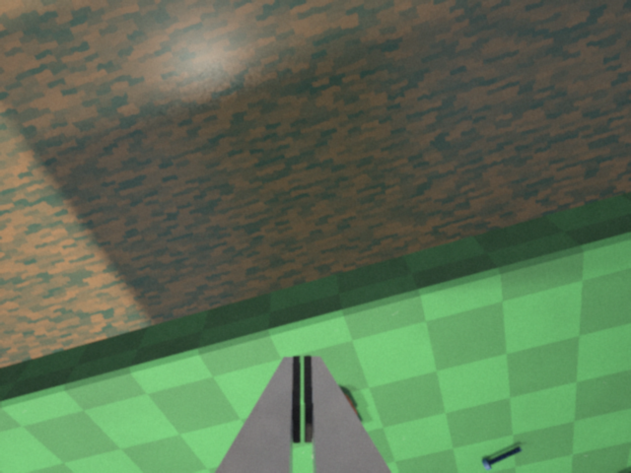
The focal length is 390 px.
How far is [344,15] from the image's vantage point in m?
0.848

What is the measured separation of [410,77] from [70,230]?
37.98 inches

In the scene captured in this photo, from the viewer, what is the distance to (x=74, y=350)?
0.201 metres

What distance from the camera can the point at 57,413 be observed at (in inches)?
7.35

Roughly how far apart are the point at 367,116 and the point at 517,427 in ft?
2.769

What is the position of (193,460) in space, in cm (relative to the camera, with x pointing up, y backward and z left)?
(-12.0, -21.1, 6.5)

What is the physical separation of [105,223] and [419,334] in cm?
108.1

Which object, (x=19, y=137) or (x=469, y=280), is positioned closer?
(x=469, y=280)

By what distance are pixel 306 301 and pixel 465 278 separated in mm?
69

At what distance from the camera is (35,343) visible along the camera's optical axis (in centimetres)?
126.0

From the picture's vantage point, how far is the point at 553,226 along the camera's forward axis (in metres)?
0.172

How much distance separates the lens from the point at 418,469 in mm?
227

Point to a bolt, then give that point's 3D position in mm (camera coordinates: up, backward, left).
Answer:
(500, 457), at (-123, -220, -103)

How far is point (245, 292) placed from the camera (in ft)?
3.949

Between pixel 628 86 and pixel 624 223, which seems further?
pixel 628 86

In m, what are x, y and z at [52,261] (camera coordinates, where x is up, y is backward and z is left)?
(-0.071, -1.113, 0.742)

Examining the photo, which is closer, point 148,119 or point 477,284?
point 477,284

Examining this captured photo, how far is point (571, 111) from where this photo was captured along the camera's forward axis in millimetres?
980
